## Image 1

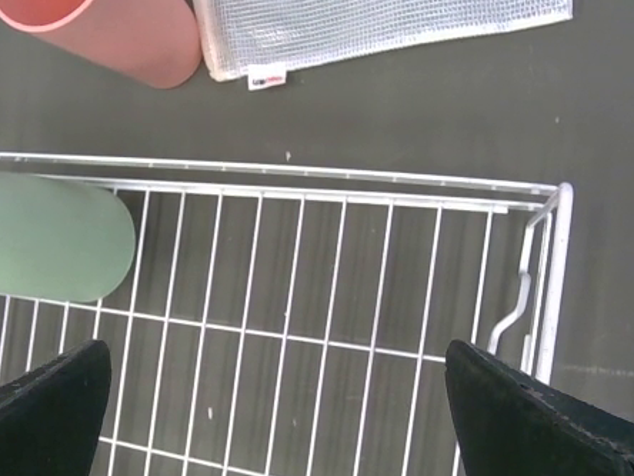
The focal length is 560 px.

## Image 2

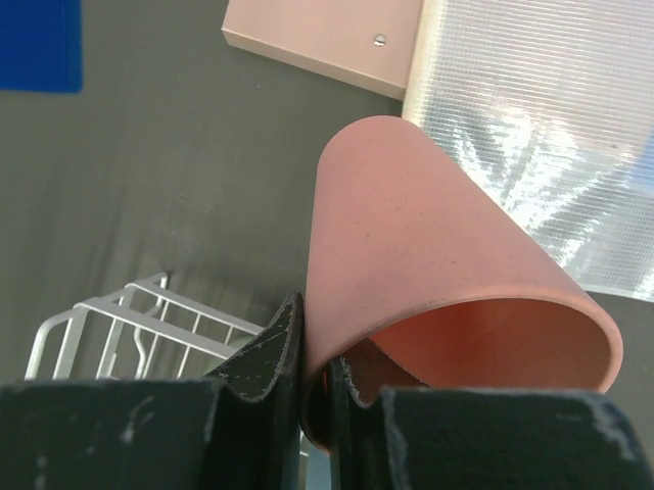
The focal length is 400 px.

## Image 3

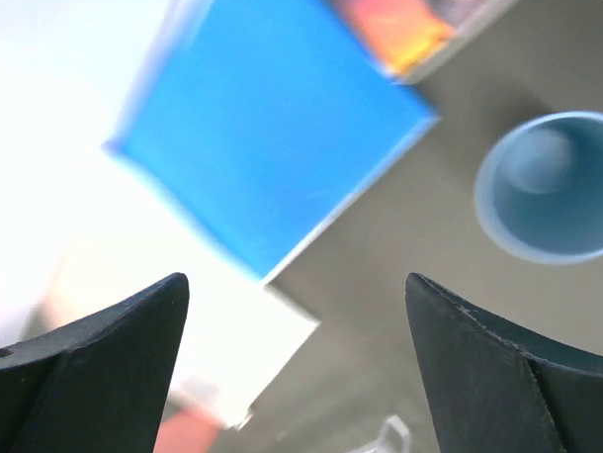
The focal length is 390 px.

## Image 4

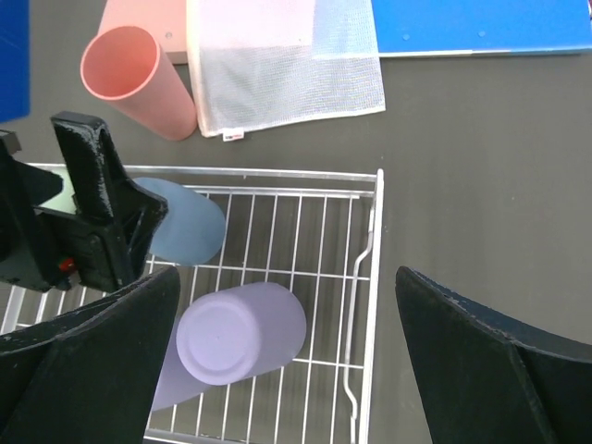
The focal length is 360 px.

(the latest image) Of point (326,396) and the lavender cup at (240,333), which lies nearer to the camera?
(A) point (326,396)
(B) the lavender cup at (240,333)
B
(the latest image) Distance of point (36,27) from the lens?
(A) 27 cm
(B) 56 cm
B
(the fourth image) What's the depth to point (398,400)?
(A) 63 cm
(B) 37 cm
B
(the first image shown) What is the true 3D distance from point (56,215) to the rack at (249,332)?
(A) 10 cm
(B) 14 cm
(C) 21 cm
B
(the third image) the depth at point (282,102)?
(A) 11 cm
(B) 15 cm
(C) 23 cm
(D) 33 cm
D
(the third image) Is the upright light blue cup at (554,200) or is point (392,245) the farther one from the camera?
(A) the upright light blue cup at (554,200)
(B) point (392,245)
B
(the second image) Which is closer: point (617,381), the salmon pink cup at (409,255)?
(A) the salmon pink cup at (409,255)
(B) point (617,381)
A
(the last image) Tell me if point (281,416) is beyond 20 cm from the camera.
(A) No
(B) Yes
B
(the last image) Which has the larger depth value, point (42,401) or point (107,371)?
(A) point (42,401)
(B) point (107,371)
B
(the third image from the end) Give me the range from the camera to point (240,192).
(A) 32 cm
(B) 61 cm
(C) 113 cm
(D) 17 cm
A
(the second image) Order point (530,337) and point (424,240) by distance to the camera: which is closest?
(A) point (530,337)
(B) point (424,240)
B
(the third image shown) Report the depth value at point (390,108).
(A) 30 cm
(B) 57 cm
A
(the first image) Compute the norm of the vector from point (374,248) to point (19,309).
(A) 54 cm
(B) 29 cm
B
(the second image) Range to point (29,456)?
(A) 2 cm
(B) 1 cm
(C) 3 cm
C
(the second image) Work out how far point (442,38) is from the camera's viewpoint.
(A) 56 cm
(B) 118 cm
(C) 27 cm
C
